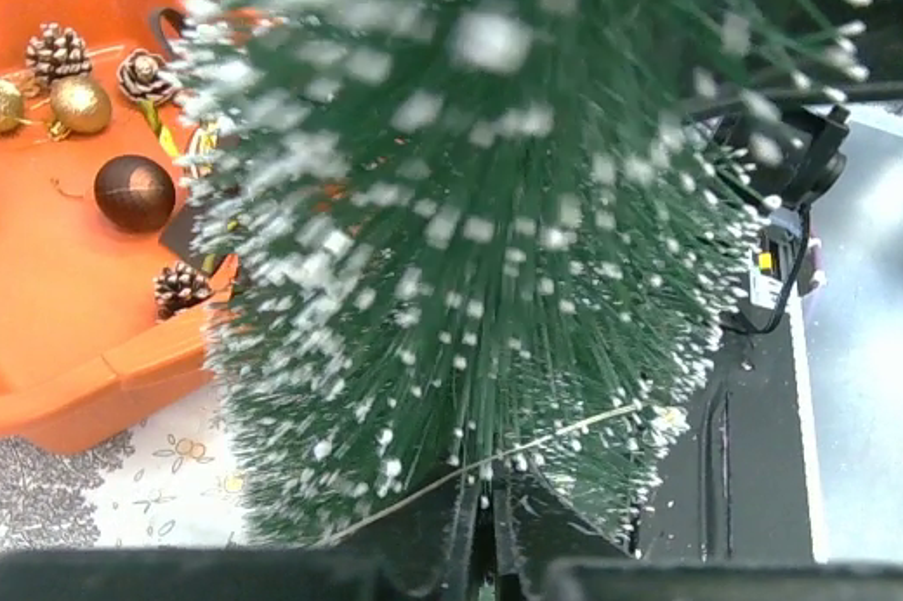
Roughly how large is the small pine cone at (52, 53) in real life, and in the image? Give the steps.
Physical size ≈ 4.2 cm
Opposite edges: (26, 63), (83, 43)
Size in the image = √((83 - 26)² + (63 - 43)²) = 60 px
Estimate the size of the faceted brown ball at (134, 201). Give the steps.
Physical size ≈ 4.9 cm
Opposite edges: (134, 155), (134, 231)
Size in the image = 231 - 155 = 76 px
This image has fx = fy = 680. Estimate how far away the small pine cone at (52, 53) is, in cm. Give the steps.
Distance = focal length × physical size / size in the image = 680 × 4.2 / 60 = 47.6 cm
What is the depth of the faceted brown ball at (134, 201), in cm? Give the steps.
Distance = focal length × physical size / size in the image = 680 × 4.9 / 76 = 43.8 cm
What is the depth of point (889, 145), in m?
0.729
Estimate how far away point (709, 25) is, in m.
0.079
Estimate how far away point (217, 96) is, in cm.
8.0
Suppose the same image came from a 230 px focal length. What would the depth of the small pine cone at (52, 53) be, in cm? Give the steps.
Distance = focal length × physical size / size in the image = 230 × 4.2 / 60 = 16.1 cm
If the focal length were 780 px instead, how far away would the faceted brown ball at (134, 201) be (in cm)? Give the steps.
Distance = focal length × physical size / size in the image = 780 × 4.9 / 76 = 50.3 cm
